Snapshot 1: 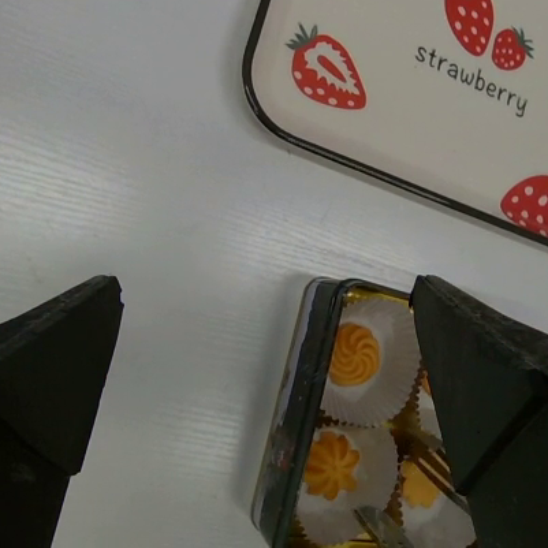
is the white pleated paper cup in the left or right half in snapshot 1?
right
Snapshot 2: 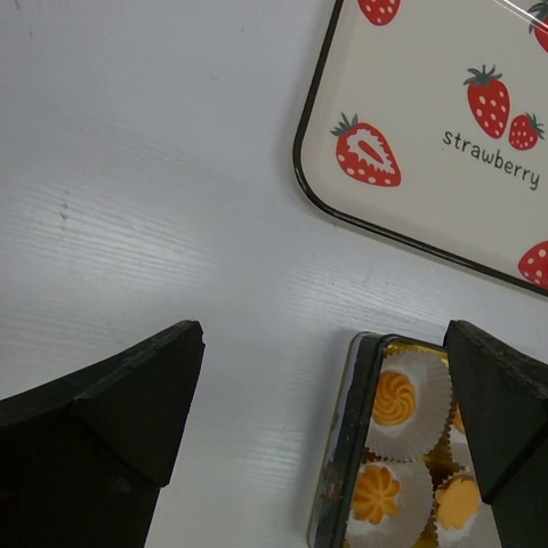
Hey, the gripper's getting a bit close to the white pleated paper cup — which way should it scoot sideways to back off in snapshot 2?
left
